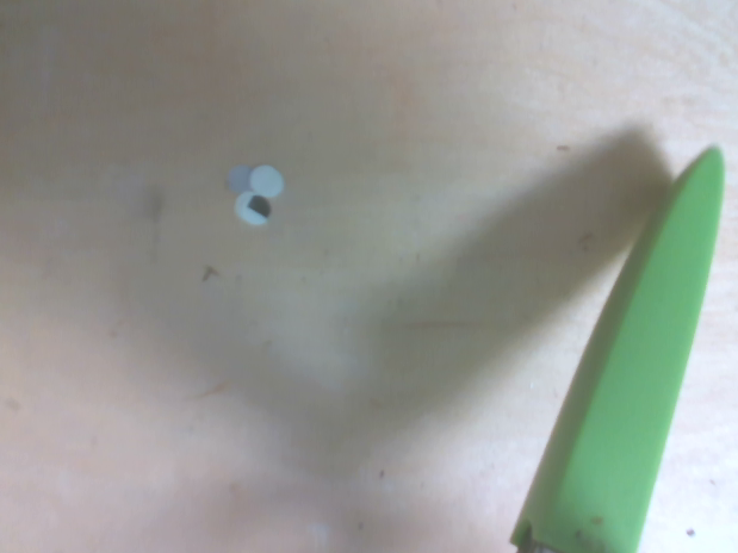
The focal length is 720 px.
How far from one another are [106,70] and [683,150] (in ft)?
0.50

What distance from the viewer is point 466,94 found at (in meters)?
0.19

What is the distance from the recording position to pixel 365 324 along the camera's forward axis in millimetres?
194

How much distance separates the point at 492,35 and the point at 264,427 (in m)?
0.12

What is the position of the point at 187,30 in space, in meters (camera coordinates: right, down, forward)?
(-0.048, -0.065, 0.191)

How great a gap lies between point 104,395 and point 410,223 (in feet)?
0.31

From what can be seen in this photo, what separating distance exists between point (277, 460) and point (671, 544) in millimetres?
109

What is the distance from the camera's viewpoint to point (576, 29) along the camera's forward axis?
19.0 cm

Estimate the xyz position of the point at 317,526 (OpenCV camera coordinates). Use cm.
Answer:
(-1.4, 6.8, 19.7)

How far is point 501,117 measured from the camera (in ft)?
0.63

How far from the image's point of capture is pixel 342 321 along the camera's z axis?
19.4cm

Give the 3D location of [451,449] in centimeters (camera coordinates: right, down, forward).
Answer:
(2.2, 4.7, 19.6)

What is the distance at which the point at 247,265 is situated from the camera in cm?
19.4

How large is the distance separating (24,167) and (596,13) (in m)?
0.16

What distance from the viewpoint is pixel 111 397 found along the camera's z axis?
7.70 inches

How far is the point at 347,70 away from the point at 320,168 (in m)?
0.03

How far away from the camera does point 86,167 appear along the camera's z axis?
0.633 feet

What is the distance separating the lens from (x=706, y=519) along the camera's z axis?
7.74 inches
